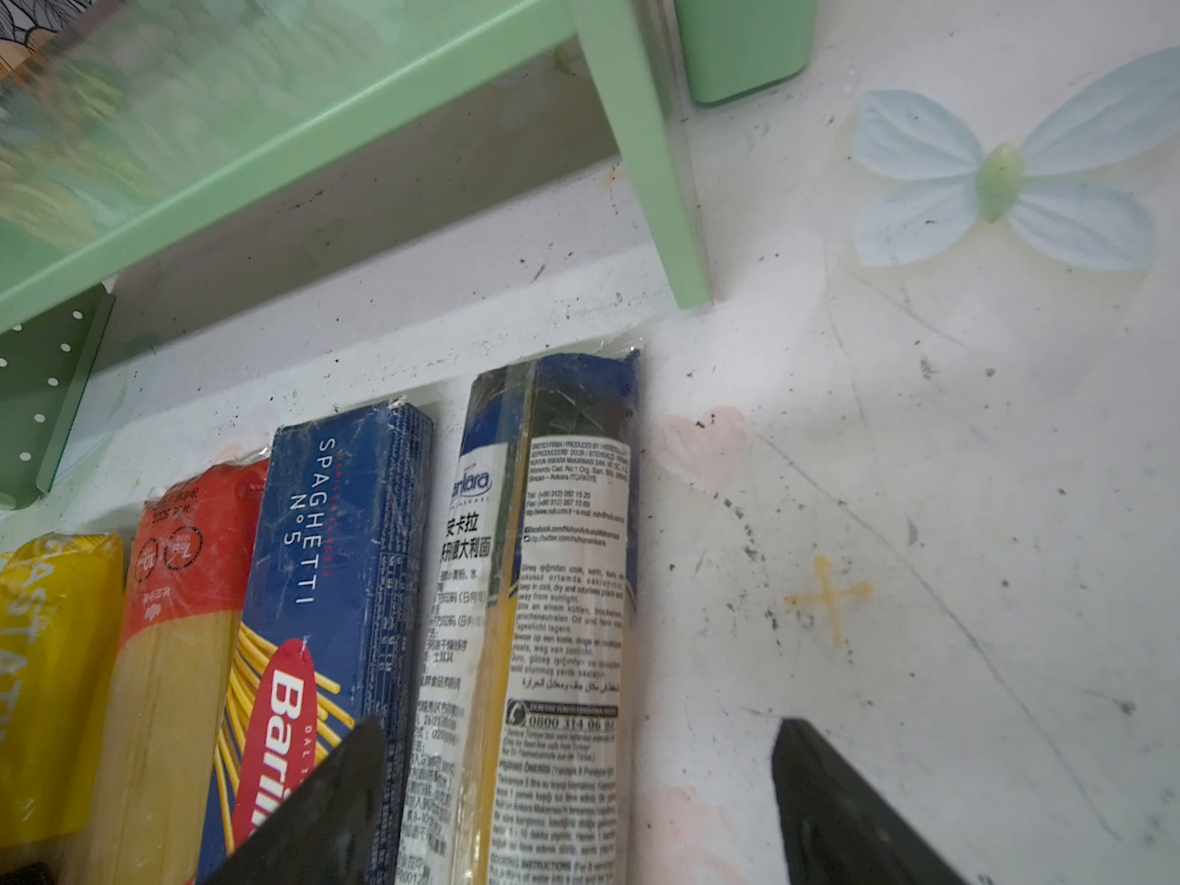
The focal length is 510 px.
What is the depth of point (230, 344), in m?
0.34
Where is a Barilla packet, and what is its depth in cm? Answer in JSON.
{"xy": [330, 616], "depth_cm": 19.8}
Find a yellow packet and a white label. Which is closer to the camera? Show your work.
Yellow packet: at (2, 788), depth ≈ 22.7 cm
White label: at (556, 833), depth ≈ 14.1 cm
Compare the depths: 14.1 < 22.7
Answer: white label
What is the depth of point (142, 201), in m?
0.15
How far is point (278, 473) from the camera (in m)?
0.23
